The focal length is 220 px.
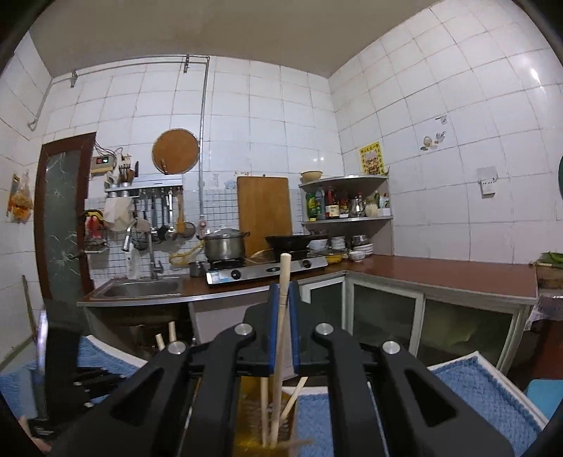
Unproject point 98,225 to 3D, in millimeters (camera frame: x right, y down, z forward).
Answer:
(-1272, -36, 1102)

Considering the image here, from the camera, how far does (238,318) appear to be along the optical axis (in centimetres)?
106.2

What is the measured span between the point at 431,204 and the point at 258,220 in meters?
1.286

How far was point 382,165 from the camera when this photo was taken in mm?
1603

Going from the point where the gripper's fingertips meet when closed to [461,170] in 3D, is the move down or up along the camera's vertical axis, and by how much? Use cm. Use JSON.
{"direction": "up", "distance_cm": 42.2}

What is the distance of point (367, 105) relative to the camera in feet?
5.342

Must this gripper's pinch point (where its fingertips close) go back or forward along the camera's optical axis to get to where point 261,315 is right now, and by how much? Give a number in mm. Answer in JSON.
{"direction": "back", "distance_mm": 40}

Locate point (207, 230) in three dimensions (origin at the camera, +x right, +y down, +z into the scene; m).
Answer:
(-0.516, -0.005, 1.436)

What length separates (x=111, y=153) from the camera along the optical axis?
1141 millimetres

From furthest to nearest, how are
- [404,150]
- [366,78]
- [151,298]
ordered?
[366,78], [404,150], [151,298]

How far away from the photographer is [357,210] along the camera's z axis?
5.157 ft

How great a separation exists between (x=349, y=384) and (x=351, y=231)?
1.927 meters

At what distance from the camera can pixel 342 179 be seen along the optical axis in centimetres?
158.7

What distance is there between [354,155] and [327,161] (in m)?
0.278

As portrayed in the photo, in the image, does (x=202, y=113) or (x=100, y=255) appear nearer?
(x=100, y=255)

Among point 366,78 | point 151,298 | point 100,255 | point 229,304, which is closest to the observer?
point 151,298

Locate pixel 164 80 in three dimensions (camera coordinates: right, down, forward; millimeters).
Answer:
(-1006, -1285, 1312)

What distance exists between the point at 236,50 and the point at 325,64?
0.943m

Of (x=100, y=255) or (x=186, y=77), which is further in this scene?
(x=186, y=77)

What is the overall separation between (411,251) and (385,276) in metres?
0.600

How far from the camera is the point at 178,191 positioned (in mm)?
1370

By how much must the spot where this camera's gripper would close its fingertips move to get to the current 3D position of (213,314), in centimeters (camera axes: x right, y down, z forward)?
(-34.8, 38.2, 86.9)

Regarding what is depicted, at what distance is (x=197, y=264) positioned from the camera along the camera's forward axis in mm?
1362

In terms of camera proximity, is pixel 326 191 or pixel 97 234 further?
pixel 326 191

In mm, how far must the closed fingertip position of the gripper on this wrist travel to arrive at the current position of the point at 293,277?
1070

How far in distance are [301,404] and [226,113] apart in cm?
186.7

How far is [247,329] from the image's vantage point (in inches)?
2.98
